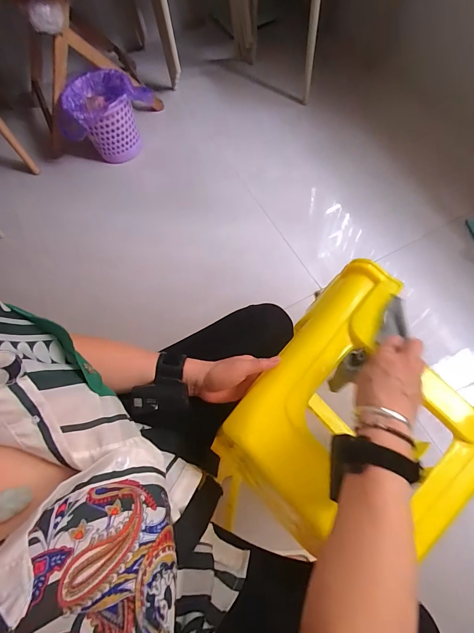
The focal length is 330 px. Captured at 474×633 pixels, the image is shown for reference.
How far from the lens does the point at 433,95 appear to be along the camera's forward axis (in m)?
1.433

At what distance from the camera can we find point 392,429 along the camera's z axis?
32.0 centimetres

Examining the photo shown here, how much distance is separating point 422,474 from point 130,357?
34.5 centimetres

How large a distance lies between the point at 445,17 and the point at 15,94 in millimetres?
1674

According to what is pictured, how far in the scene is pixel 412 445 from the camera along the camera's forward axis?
315 millimetres

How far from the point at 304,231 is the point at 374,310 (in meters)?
1.250

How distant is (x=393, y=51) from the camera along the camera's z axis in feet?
4.434

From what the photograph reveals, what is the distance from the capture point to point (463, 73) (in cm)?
134.5

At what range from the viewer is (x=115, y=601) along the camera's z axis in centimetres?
18.7

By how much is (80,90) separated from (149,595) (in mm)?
1384

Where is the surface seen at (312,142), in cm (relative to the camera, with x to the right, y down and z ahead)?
(31.3, -72.5, 137.8)

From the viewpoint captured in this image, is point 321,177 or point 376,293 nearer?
point 376,293

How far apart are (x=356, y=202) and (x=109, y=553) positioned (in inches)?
62.24

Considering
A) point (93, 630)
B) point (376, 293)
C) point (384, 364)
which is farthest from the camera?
point (376, 293)

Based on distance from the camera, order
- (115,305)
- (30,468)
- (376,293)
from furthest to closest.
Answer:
(115,305) > (376,293) > (30,468)

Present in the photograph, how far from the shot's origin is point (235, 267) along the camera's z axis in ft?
3.302

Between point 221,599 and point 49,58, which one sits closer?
point 221,599

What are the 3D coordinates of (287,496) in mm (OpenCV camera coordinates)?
(57, 205, 377)

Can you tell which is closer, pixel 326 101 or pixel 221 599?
pixel 221 599

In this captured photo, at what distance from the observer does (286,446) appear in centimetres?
38.0

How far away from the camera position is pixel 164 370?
43.4 cm

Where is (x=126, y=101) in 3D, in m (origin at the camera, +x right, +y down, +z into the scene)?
(-0.350, -0.677, 1.045)

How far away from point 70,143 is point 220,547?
1.303 metres
